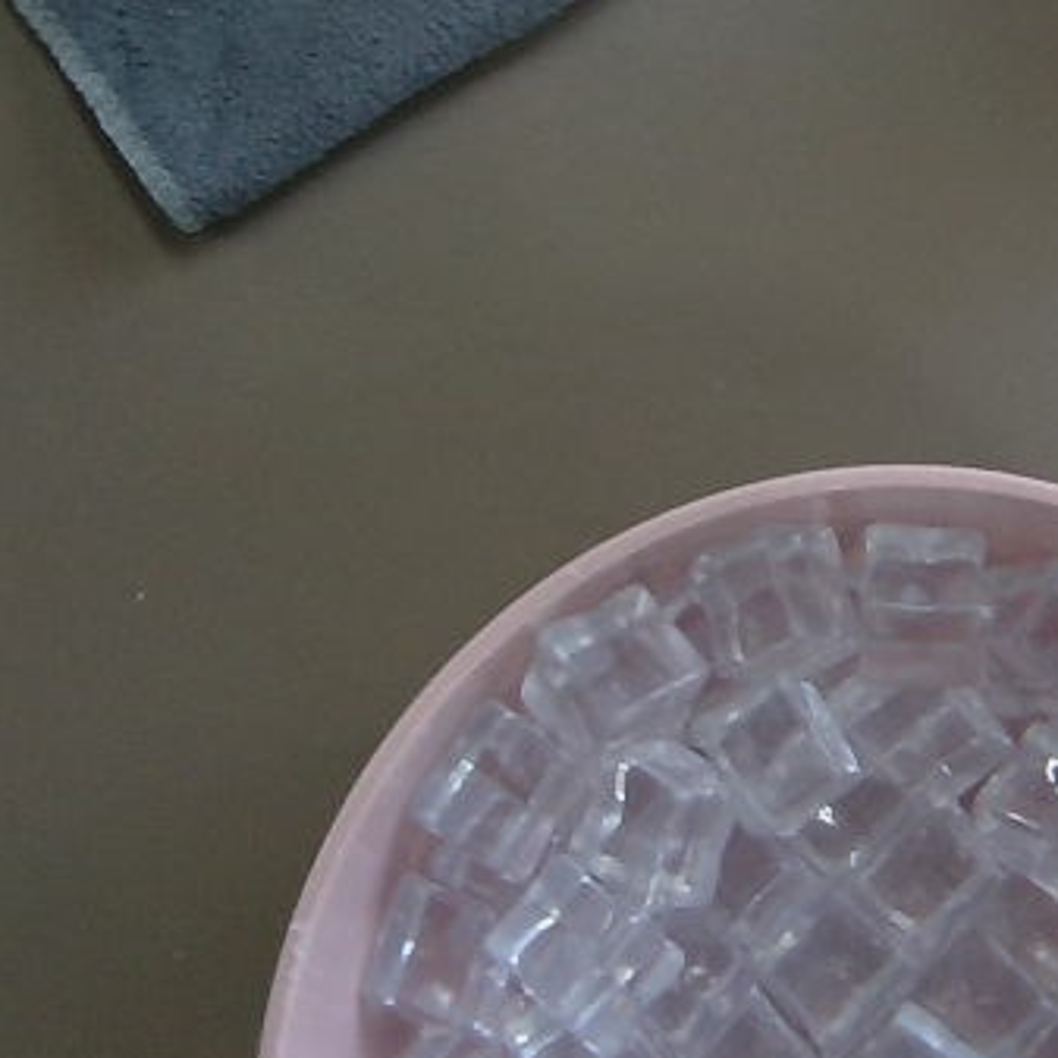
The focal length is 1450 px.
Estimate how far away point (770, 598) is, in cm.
25.4
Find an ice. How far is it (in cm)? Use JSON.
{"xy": [654, 830], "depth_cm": 25.8}
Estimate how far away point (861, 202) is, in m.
0.335
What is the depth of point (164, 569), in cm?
32.0
